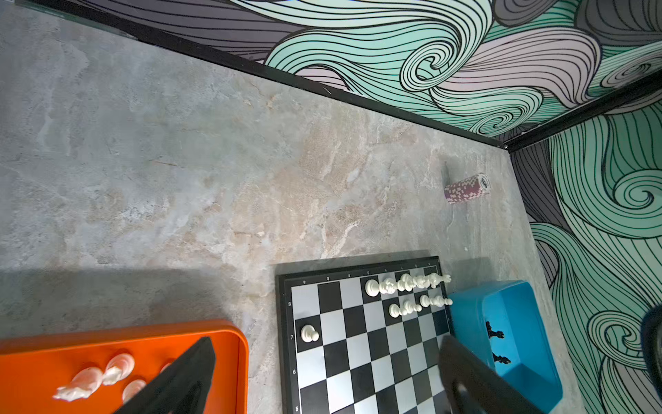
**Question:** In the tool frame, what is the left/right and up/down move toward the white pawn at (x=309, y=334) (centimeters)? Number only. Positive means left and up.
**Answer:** (+1.6, -13.4)

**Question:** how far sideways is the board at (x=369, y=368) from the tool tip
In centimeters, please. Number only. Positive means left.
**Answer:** -5.5

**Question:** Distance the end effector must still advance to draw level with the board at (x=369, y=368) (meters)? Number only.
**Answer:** 0.114

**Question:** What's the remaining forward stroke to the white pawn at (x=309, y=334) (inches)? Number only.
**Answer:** 4.3

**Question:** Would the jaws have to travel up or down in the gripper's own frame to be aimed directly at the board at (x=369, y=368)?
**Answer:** down

